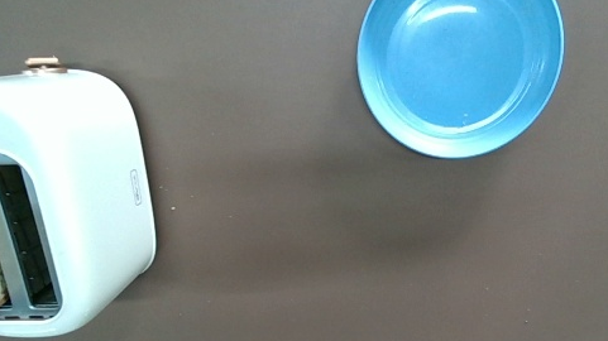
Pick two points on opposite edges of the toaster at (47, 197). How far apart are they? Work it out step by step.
True span ~ 22.1 cm
Edges: (17, 75), (80, 326)
Span in pixels = sqrt((80 - 17)**2 + (326 - 75)**2) = 259 px
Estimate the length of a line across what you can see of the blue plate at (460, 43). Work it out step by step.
True span ~ 19.6 cm
Edges: (358, 49), (563, 49)
Span in pixels = 563 - 358 = 205 px
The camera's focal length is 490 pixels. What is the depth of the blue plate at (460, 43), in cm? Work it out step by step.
Distance from the camera = focal length * true span / span in pixels = 490 * 19.6 / 205 = 46.8 cm
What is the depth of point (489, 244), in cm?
56.8
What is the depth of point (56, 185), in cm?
39.0
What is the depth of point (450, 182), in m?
0.543
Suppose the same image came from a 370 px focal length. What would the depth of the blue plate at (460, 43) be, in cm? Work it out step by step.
Distance from the camera = focal length * true span / span in pixels = 370 * 19.6 / 205 = 35.4 cm
